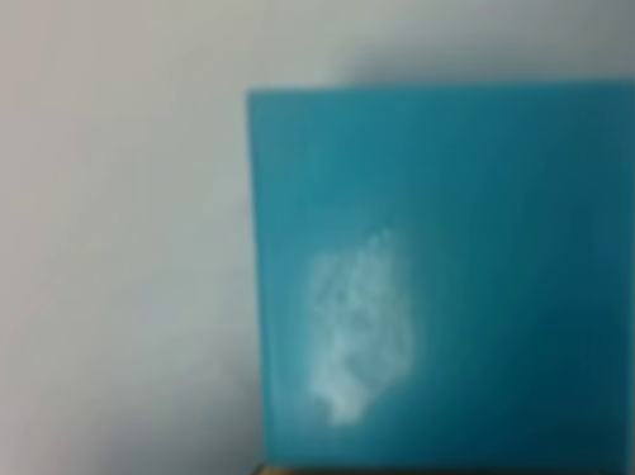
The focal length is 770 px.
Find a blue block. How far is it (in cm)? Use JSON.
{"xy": [444, 228], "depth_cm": 9.4}
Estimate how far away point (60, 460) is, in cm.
13.3
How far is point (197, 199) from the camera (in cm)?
12.8
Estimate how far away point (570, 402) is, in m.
0.098
